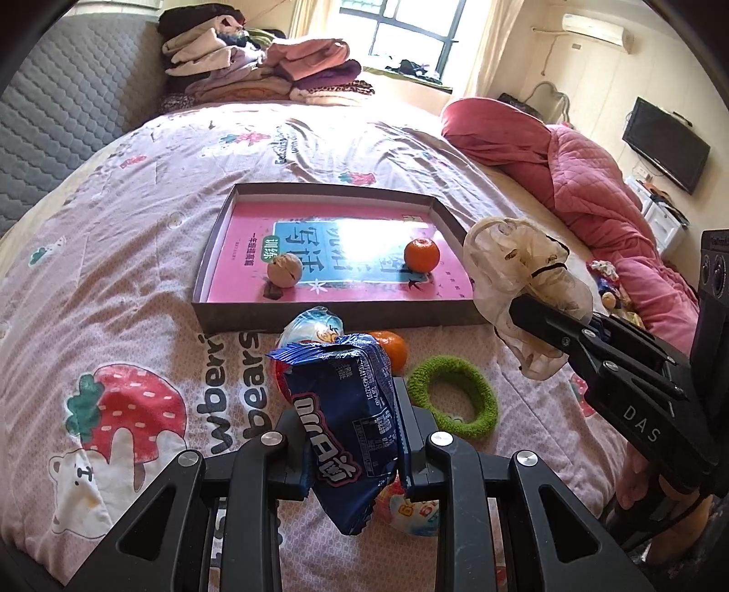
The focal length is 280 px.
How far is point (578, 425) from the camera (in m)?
0.216
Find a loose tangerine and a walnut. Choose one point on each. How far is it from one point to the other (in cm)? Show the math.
Loose tangerine: at (394, 349), depth ≈ 20.5 cm
Walnut: at (285, 270), depth ≈ 24.3 cm
Gap across the image ≈ 11.2 cm
Depth gap = 24.3 - 20.5 = 3.8 cm
Straight-line distance = √(gap across the image² + depth gap²) = √(11.2² + 3.8²) = 11.8 cm
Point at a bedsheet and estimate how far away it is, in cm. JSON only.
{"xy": [137, 255], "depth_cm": 24.3}
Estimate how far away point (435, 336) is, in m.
0.257
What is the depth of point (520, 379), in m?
0.242
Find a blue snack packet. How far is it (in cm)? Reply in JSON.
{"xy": [349, 419], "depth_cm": 8.0}
